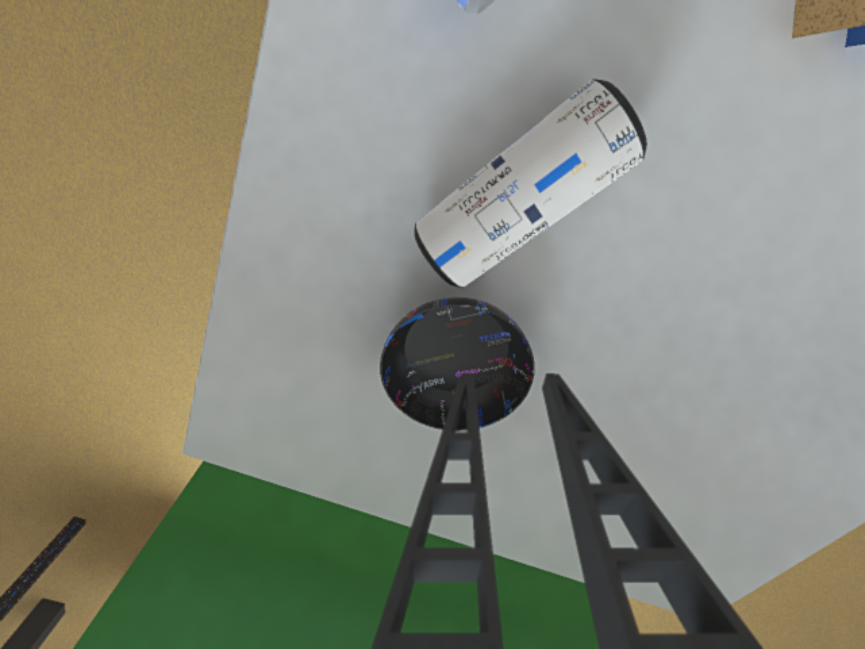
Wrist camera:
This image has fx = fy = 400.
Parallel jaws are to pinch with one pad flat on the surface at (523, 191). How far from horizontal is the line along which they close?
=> 75 degrees
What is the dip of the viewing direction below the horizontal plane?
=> 61 degrees
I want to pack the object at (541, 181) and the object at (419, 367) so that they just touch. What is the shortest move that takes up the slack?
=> 11 mm
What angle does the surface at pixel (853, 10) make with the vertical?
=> 0 degrees
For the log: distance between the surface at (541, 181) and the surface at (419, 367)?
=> 178 mm
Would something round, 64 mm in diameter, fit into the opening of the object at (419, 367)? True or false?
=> True
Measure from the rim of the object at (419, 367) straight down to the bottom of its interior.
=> 31 mm
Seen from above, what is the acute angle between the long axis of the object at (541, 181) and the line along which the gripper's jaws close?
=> 39 degrees
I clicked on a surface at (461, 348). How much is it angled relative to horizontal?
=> 0 degrees
